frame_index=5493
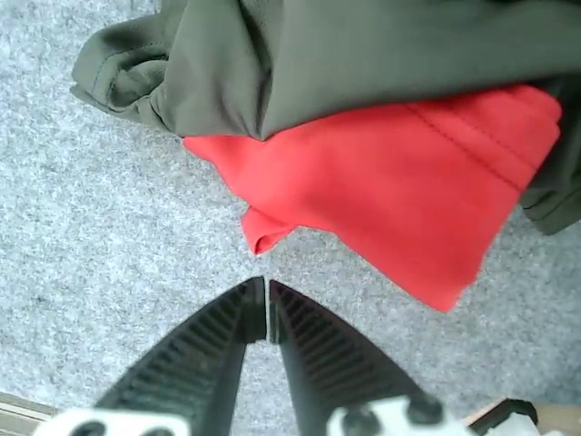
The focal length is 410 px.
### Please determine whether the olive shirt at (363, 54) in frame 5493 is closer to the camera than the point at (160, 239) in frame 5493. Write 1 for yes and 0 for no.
1

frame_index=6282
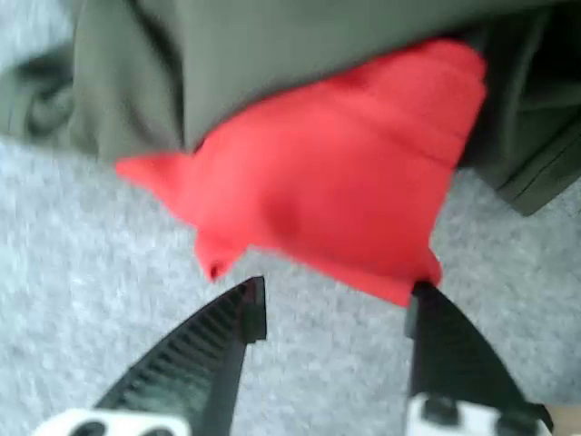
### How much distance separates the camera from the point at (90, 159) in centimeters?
approx. 20.0 cm

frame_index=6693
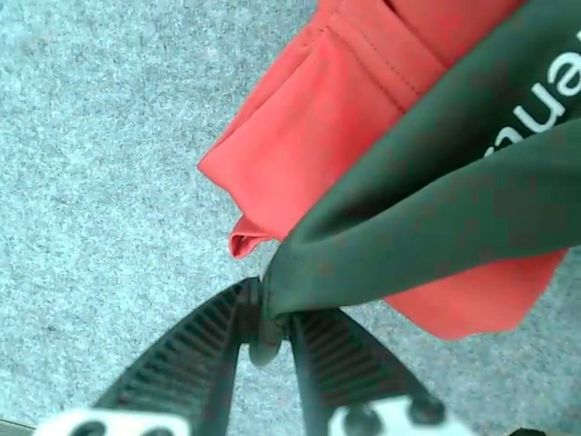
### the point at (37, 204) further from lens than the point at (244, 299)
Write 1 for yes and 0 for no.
1

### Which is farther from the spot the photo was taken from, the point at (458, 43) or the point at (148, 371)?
the point at (458, 43)

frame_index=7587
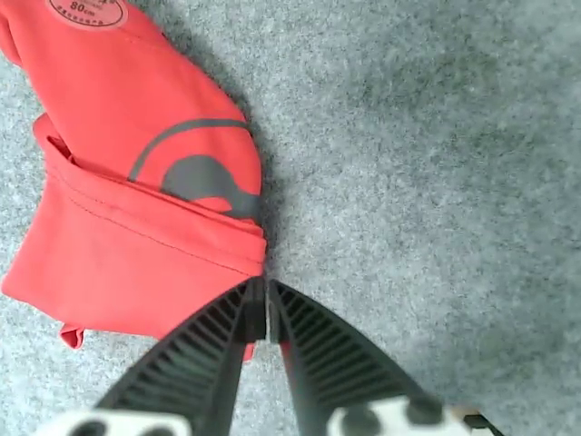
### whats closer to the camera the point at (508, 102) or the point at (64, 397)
the point at (508, 102)

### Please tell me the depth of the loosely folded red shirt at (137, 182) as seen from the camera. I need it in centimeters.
approx. 19.1 cm

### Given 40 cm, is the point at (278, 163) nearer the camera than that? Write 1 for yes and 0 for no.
1

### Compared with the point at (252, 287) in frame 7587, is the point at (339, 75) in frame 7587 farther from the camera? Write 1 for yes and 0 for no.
1

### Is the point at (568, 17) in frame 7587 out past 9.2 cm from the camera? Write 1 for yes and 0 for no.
1

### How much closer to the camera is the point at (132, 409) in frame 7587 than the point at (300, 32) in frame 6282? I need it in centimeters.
2.3 cm

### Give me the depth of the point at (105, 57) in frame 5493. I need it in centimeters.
approx. 16.9 cm

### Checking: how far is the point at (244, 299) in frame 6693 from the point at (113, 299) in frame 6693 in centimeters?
approx. 14.7 cm

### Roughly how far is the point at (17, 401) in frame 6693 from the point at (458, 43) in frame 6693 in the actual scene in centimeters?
approx. 32.3 cm

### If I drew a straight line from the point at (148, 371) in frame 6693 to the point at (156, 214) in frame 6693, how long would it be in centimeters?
approx. 14.1 cm

